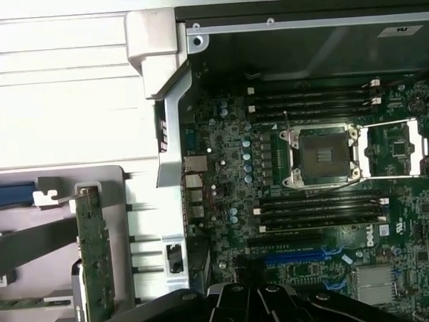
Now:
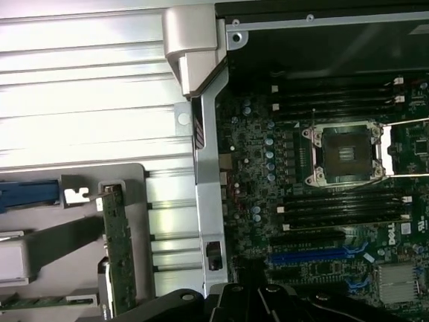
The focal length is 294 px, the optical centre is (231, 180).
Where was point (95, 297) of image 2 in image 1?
[72, 299]
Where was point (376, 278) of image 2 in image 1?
[354, 280]
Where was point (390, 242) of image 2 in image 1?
[368, 244]
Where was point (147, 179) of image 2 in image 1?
[126, 181]
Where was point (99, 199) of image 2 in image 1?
[72, 201]
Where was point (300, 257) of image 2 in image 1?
[278, 259]
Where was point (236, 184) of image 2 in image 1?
[213, 186]
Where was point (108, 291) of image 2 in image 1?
[81, 293]
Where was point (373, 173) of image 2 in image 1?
[351, 175]
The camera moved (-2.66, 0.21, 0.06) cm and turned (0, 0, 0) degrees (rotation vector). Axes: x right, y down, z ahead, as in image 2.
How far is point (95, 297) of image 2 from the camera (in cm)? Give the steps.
Match in image 1: (72, 299)
Lens distortion: small
Corrected for the turn = (72, 299) rotated by (0, 0, 0) degrees = (72, 299)
Parallax in x = 72 - 95 = -23 px
Pixels from centre = 72 - 231 = -159 px
Depth = (focal length * move right - pixels from centre * move ahead) / parallax = (294 * (-2.66) - (-159) * 0.06) / (-23) = (-782.04 - (-9.54)) / (-23) = -772.5 / (-23) = 33.6 cm
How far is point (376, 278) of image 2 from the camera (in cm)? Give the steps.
Match in image 1: (354, 280)
Lens distortion: small
Corrected for the turn = (354, 280) rotated by (0, 0, 0) degrees = (354, 280)
Parallax in x = 354 - 376 = -22 px
Pixels from centre = 354 - 231 = 123 px
Depth = (focal length * move right - pixels from centre * move ahead) / parallax = (294 * (-2.66) - 123 * 0.06) / (-22) = (-782.04 - 7.38) / (-22) = -789.42 / (-22) = 35.9 cm
